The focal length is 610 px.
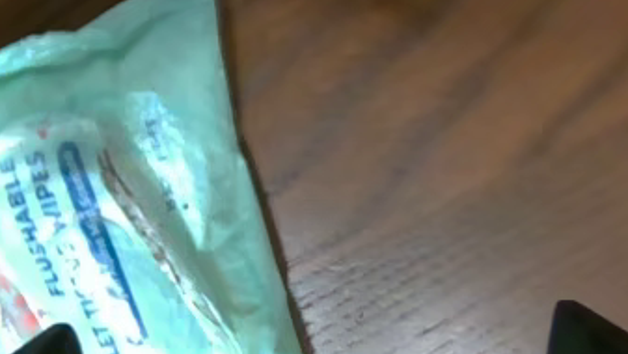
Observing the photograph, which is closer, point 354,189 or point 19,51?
point 19,51

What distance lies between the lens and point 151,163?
5.03 inches

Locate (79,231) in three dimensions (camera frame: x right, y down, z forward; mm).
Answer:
(-47, 11, 121)

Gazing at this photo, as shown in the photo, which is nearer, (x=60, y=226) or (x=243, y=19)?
(x=60, y=226)

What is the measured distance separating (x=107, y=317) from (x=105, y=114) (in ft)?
0.141

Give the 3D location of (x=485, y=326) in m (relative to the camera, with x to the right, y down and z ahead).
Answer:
(0.046, 0.040, 0.167)

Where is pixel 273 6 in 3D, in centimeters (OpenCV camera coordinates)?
(-1.0, -4.1, 14.2)

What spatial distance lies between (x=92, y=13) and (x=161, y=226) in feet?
0.182

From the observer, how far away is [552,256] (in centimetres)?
16.2

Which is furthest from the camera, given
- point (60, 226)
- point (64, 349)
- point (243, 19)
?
point (243, 19)

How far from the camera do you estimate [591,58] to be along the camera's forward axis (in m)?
0.146

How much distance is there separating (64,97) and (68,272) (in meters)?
0.036

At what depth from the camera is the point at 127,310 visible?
129 mm

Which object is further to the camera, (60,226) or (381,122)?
(381,122)

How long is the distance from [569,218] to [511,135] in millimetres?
28

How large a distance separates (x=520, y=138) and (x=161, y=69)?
8.9cm

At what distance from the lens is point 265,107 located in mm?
149

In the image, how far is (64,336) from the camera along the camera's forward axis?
3.59 inches

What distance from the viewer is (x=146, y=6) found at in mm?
137

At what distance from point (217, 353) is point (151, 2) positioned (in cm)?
8.2

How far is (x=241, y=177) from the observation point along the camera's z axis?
14.5cm

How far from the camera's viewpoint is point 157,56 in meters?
0.130

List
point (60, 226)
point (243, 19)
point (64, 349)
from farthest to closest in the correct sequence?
point (243, 19) > point (60, 226) > point (64, 349)
